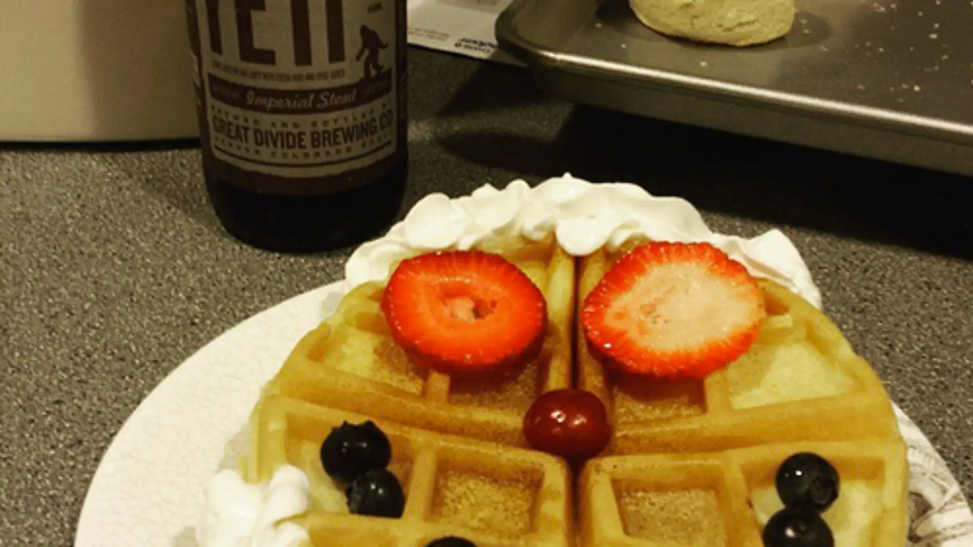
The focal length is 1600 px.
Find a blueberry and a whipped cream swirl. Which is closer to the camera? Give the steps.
Blueberry: pixel (354, 451), depth ≈ 38.9 cm
Whipped cream swirl: pixel (571, 228), depth ≈ 46.3 cm
Compare the depths: 38.9 < 46.3
Closer: blueberry
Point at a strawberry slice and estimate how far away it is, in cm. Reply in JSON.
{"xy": [672, 312], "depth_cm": 42.7}
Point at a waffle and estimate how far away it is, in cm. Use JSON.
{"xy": [745, 391], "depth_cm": 42.8}
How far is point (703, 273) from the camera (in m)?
0.437
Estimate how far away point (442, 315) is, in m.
0.424
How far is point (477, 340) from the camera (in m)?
0.418
